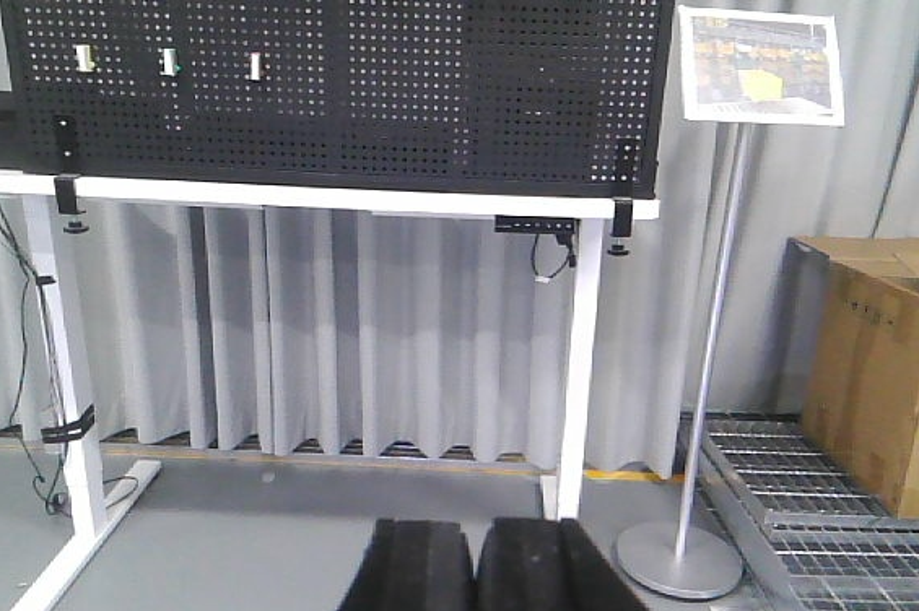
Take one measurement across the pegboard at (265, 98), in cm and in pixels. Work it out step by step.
Physical size ≈ 99.3 cm
Opposite edges: (17, 98), (661, 98)
Size in the image = 661 - 17 = 644 px
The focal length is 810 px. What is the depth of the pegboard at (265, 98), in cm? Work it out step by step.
Depth = focal length × physical size / size in the image = 810 × 99.3 / 644 = 124.9 cm
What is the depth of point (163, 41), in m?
1.23
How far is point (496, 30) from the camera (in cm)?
122.4
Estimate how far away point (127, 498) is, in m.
1.99
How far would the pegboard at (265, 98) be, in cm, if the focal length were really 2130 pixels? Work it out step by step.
Depth = focal length × physical size / size in the image = 2130 × 99.3 / 644 = 328.4 cm
